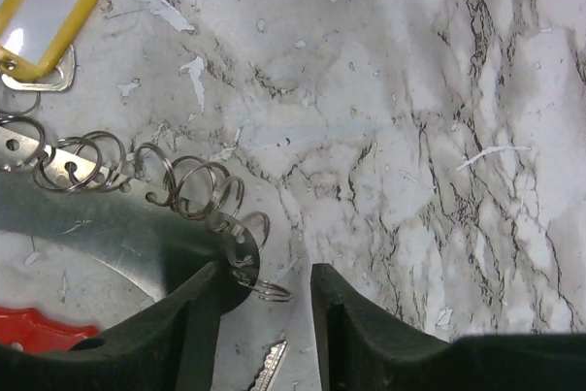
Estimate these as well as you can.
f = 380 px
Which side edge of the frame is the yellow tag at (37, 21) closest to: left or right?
left

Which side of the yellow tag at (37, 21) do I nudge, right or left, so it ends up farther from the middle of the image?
right

